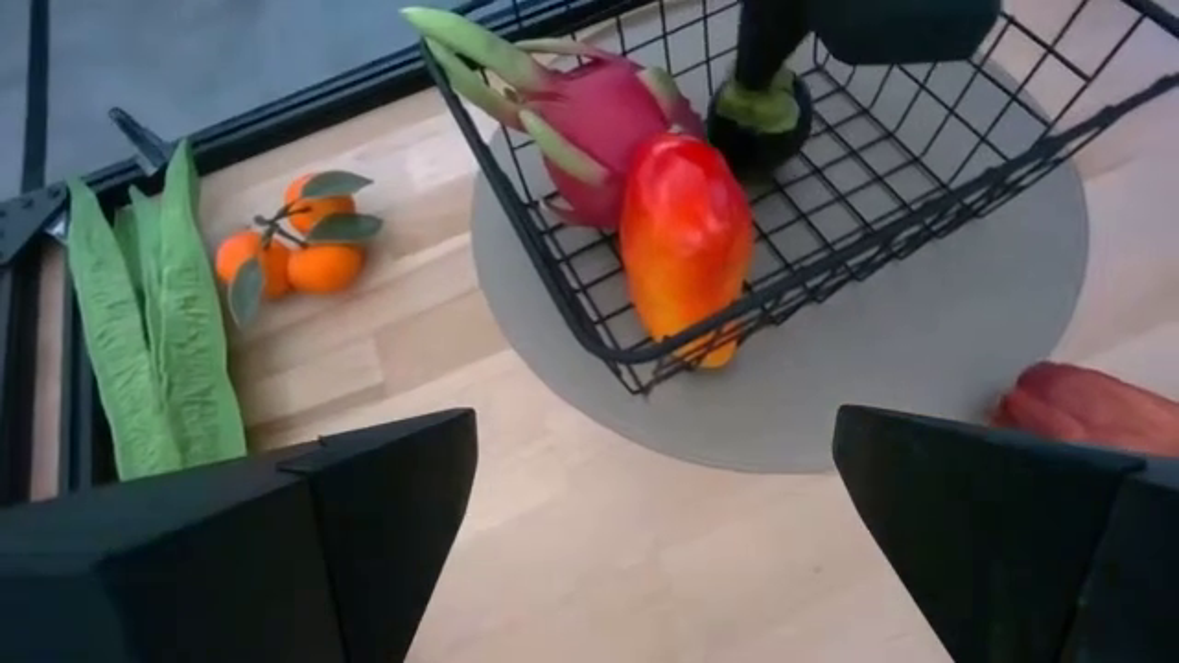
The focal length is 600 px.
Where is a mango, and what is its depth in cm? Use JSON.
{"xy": [686, 229], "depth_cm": 26.3}
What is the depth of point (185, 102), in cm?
182.1
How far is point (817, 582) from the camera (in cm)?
27.5
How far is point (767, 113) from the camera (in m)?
0.33
